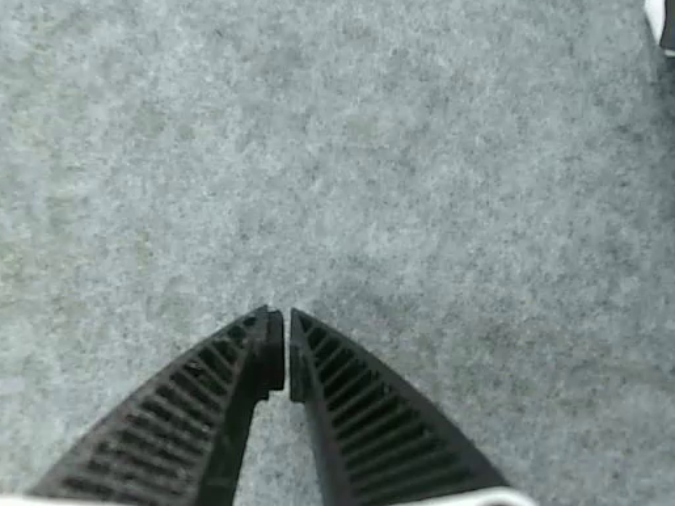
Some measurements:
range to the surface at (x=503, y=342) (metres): 0.138
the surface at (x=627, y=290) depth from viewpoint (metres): 0.140
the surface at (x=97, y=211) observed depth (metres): 0.138
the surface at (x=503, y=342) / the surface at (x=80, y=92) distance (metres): 0.115
